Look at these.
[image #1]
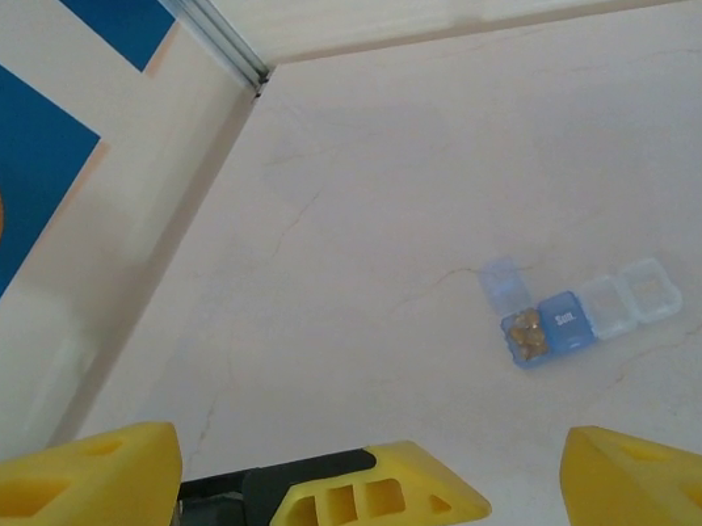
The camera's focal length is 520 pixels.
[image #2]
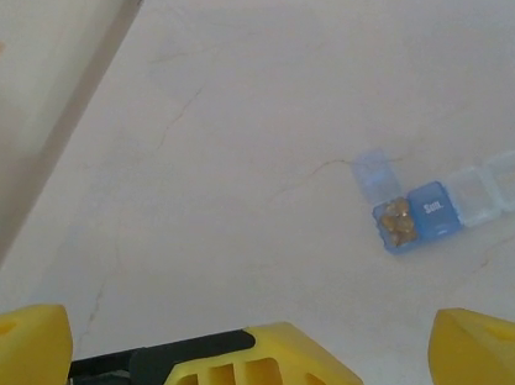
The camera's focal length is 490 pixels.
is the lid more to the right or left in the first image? right
